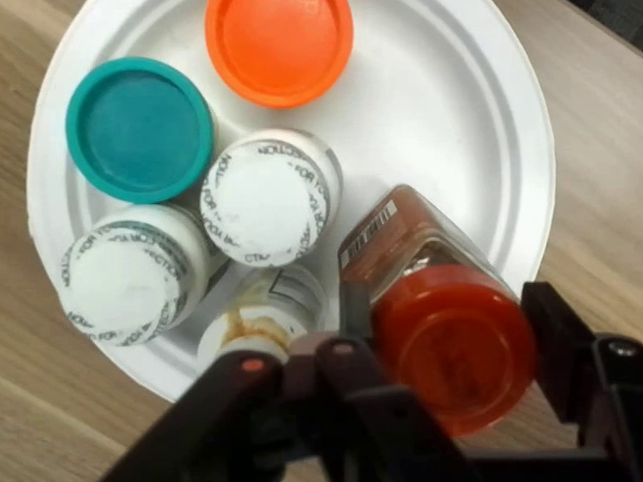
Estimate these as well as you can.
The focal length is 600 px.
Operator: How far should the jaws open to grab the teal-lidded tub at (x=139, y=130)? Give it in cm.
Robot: To grasp the teal-lidded tub at (x=139, y=130), the gripper must open about 5.1 cm.
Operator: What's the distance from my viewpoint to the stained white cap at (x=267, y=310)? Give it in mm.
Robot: Along the camera's viewing axis, the stained white cap at (x=267, y=310) is 202 mm out.
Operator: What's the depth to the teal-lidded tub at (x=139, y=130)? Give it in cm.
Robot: The distance between the lens and the teal-lidded tub at (x=139, y=130) is 21.0 cm.
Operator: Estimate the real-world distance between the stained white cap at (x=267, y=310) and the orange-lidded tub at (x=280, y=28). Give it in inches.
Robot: Between the stained white cap at (x=267, y=310) and the orange-lidded tub at (x=280, y=28), the distance is 3.7 in.
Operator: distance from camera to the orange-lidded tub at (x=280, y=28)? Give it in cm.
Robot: Measured from the camera, the orange-lidded tub at (x=280, y=28) is 20.0 cm away.
